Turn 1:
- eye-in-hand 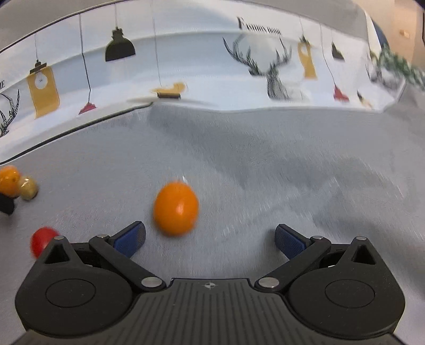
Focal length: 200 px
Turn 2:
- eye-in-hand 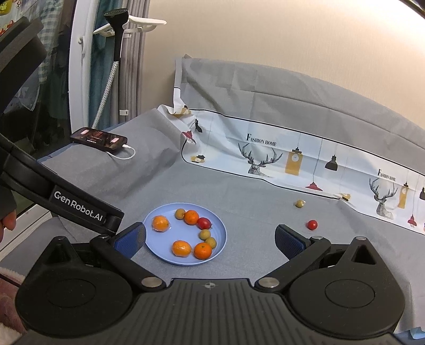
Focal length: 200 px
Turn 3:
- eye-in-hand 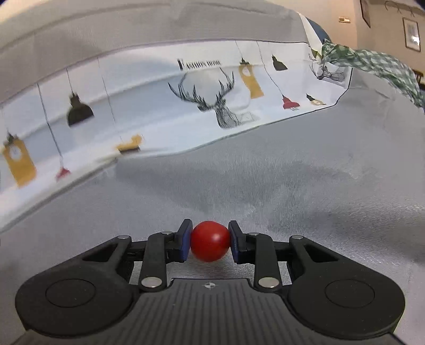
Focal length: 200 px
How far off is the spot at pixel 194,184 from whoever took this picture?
I'd estimate 0.239 metres.
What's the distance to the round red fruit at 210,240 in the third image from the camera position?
Close to 0.117 metres.
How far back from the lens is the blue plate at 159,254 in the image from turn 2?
Estimated at 0.389 metres.
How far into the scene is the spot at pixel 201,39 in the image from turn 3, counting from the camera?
About 0.410 metres.
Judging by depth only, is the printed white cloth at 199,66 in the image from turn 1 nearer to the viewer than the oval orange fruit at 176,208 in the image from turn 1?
No.
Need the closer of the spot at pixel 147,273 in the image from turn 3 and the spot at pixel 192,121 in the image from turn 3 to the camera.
Going with the spot at pixel 147,273 in the image from turn 3.
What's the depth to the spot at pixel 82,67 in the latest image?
Roughly 0.283 metres from the viewpoint.
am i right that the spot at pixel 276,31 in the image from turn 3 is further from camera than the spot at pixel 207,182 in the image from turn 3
Yes.
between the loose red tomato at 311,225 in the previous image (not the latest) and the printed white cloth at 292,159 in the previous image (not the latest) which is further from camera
Farther: the printed white cloth
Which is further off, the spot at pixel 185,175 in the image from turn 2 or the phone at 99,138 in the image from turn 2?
The spot at pixel 185,175 in the image from turn 2.
